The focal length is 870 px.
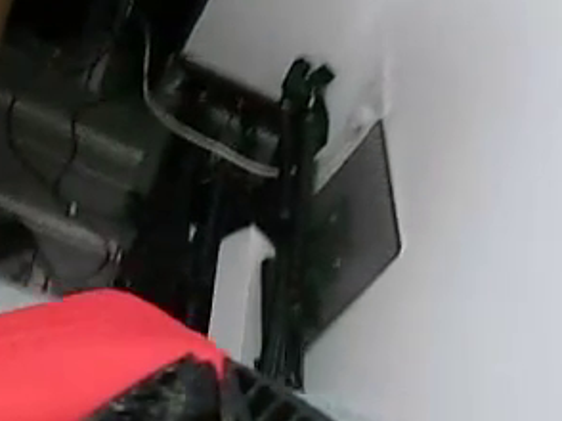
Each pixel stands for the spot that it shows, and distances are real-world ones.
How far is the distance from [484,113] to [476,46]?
0.104m

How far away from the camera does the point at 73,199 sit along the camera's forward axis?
149.4cm

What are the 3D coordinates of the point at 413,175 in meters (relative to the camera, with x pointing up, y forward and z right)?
(0.043, 1.082, 0.163)

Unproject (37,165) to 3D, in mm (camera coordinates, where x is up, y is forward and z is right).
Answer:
(78, 1503, -424)

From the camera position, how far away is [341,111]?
1.379m

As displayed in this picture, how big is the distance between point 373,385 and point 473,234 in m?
0.217

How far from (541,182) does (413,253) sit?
0.702 feet

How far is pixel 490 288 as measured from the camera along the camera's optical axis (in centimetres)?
85.8

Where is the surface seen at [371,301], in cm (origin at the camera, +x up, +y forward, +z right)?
(-11.3, 107.8, 11.3)

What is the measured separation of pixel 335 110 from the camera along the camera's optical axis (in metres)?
1.413

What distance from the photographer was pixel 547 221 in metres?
0.810

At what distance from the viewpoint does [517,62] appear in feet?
3.118

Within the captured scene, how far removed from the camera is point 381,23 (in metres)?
1.340

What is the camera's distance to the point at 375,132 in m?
1.241

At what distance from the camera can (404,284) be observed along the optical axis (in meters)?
1.020

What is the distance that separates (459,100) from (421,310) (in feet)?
0.840

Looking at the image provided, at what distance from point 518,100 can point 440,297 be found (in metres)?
0.218
